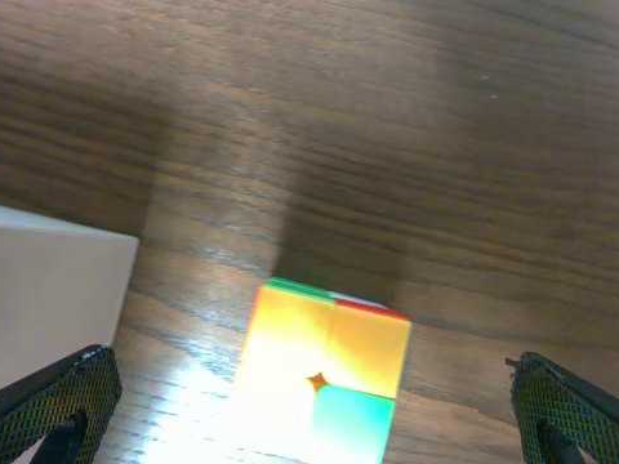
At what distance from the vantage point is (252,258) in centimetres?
18.0

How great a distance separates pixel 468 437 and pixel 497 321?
5.1 cm

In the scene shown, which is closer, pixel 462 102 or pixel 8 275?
pixel 8 275

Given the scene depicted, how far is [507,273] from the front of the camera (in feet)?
0.60

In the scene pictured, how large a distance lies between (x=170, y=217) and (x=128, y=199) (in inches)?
0.79

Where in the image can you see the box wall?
(3, 309)

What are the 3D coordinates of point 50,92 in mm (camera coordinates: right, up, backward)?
(-114, 61, -182)

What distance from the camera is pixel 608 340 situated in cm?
18.3

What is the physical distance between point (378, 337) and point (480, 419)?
86mm

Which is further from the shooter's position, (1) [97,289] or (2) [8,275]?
(1) [97,289]

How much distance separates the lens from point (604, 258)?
0.18m

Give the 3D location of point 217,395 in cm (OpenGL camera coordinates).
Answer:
(-3.9, -6.9, -17.6)

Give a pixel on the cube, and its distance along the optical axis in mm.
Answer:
(326,367), 129 mm

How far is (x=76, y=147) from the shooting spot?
0.18 m

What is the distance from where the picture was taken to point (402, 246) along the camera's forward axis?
0.599 feet

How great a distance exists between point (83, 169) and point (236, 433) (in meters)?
0.13

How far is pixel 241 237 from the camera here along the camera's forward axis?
18.1 centimetres

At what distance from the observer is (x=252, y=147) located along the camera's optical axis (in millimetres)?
183

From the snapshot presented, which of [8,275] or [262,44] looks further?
[262,44]
